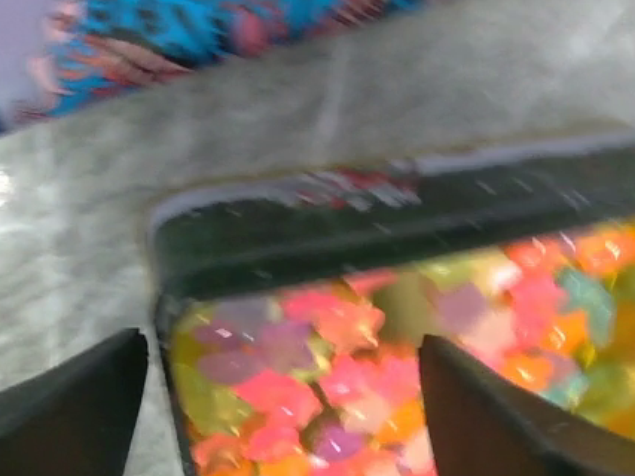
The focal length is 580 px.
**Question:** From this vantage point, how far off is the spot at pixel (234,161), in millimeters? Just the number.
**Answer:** 162

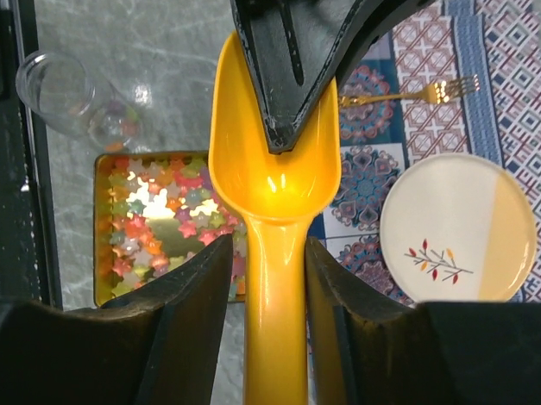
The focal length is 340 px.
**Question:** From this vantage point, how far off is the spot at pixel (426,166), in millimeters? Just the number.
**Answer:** 434

